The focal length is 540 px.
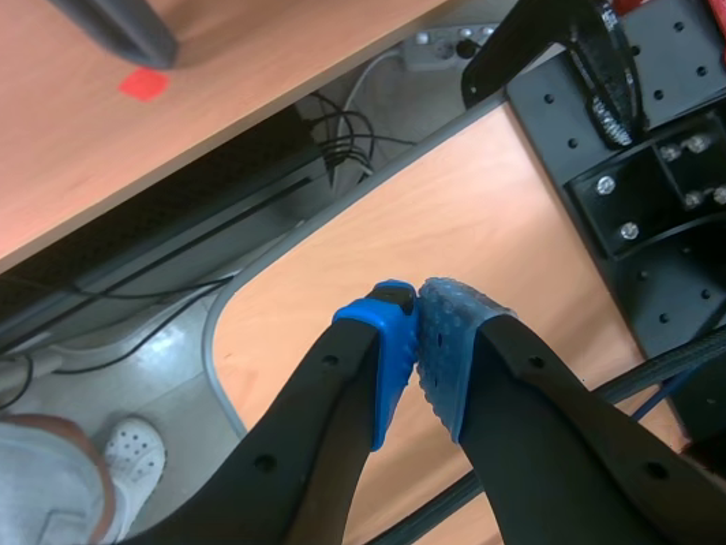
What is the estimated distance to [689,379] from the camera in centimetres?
32.5

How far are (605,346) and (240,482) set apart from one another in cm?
31.4

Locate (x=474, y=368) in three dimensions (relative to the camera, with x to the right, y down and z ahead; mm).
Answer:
(21, 18, 101)

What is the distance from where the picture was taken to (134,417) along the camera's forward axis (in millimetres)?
1008

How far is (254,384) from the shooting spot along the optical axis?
323mm

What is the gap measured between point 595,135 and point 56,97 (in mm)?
325

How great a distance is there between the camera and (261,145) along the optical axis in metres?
0.493

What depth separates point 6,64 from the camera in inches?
12.80

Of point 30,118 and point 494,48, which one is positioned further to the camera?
point 494,48

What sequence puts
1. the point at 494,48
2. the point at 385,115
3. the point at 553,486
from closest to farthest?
the point at 553,486, the point at 494,48, the point at 385,115

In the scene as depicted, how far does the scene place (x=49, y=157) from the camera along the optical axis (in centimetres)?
32.9

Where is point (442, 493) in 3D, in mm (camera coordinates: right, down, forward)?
(46, 127, 305)

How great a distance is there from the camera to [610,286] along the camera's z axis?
1.065 feet

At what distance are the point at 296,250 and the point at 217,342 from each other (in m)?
0.072

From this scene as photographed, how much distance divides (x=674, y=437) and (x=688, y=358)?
0.252 ft

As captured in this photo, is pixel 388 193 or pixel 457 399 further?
pixel 388 193

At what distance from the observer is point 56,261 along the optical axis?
487 millimetres

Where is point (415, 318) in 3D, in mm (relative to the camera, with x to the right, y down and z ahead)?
(12, 11, 124)

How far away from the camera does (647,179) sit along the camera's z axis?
1.010 ft

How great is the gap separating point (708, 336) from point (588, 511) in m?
0.269

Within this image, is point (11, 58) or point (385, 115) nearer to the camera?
point (11, 58)

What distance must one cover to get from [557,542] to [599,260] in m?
0.279

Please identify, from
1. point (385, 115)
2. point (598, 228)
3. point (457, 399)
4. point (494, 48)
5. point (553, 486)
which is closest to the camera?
point (553, 486)
